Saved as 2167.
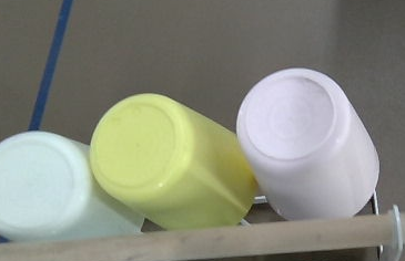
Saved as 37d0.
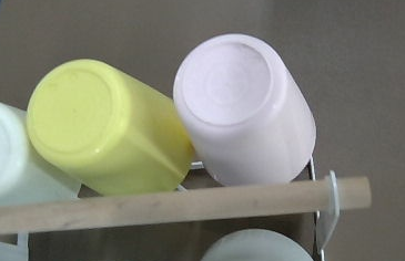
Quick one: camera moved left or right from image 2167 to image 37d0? right
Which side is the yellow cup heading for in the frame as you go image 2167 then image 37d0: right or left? left
